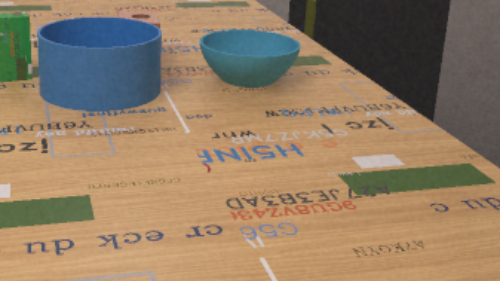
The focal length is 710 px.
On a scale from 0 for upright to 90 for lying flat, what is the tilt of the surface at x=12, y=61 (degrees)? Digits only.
0
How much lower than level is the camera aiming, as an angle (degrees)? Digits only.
23
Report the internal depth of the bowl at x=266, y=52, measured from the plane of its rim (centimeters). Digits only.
3.7
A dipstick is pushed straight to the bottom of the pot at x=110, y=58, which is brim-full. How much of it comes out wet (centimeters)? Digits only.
5.9
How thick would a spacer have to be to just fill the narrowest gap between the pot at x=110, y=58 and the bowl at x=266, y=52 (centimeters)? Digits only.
5.1
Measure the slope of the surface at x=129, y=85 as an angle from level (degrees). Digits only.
90
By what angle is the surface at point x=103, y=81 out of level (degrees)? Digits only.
90
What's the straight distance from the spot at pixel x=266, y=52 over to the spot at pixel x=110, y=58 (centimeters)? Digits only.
23.9
